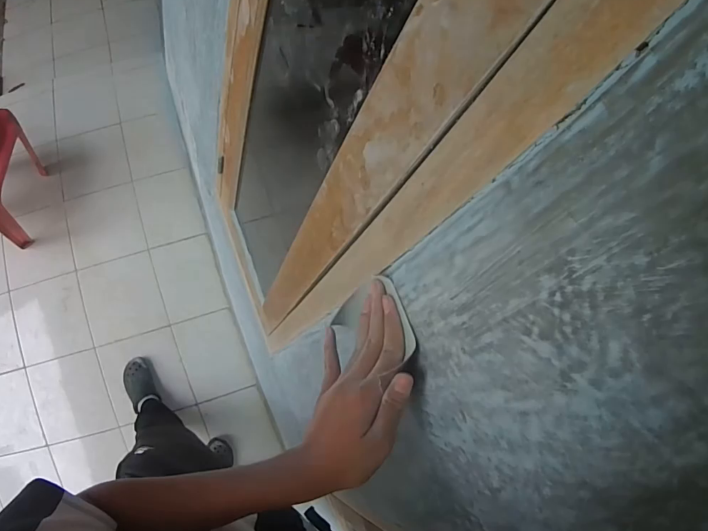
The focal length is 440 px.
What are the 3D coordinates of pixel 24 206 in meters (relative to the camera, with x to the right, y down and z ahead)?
(-1.329, -0.224, 1.404)

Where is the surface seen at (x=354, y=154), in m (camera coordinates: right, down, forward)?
(0.001, -0.097, 0.379)

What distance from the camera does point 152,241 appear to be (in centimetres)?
156.2

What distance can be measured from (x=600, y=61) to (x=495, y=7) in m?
0.066

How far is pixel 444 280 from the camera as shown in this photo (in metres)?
0.312

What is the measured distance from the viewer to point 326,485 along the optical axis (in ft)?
1.138

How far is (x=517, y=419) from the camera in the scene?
26.8 centimetres

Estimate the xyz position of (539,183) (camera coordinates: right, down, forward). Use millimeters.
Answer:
(95, -40, 206)

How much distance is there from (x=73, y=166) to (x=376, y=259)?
167.8 centimetres

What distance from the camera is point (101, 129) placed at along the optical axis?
1606 mm

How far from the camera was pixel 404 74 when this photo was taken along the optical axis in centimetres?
27.4

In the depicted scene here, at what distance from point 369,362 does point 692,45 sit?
34.0 cm

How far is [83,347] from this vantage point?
1364 millimetres

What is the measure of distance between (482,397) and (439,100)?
206mm

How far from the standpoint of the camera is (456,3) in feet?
0.681

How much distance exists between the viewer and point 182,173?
1.673 metres
